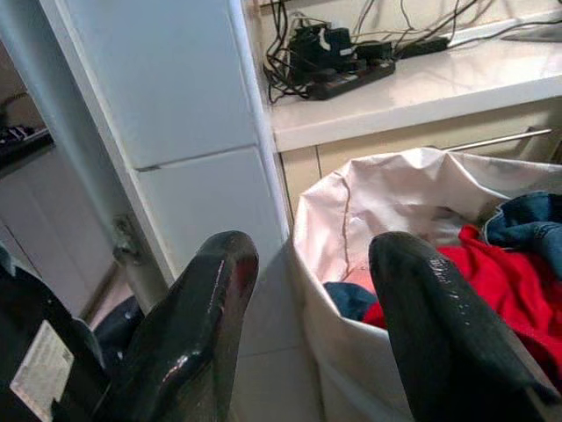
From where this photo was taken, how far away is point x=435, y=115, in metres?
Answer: Its depth is about 0.575 metres.
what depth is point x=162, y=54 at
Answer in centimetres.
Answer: I'd estimate 29.4 centimetres.
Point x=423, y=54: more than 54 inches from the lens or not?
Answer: no
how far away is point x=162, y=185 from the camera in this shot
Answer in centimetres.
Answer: It's 34.8 centimetres away.
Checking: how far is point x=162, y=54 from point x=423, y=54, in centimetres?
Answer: Approximately 83.4 centimetres.
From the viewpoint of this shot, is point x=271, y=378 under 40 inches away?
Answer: yes
